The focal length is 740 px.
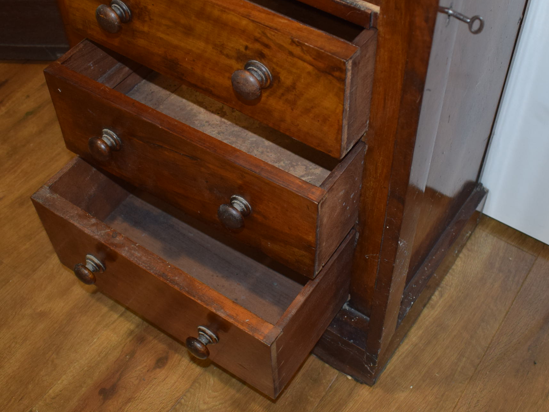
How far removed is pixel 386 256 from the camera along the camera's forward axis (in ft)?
3.28

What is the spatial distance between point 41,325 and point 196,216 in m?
0.44

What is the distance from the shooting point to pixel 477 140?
1186 mm

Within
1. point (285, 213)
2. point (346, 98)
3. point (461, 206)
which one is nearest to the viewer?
point (346, 98)

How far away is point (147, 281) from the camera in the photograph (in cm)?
103

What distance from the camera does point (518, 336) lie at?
128 cm

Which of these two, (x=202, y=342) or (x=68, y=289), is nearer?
(x=202, y=342)

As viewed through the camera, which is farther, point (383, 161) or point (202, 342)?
point (202, 342)

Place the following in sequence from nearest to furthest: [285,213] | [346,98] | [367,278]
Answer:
1. [346,98]
2. [285,213]
3. [367,278]

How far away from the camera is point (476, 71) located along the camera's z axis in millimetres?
956

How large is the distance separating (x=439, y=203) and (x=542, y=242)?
39 centimetres

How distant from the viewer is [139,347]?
1276mm

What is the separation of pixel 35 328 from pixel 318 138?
28.7 inches

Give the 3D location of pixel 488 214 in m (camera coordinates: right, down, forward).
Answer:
(0.41, 0.02, 1.40)

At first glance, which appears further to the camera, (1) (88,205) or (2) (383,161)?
(1) (88,205)

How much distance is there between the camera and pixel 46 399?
1224 mm

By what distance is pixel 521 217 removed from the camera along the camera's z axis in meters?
1.35

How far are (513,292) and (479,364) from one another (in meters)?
0.16

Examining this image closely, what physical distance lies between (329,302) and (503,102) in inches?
17.5

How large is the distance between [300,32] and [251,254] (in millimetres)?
530

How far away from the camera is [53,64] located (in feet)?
3.31

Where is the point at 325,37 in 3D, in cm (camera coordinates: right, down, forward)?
(5, -17, 74)

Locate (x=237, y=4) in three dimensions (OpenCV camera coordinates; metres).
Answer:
(-0.04, -0.21, 0.78)
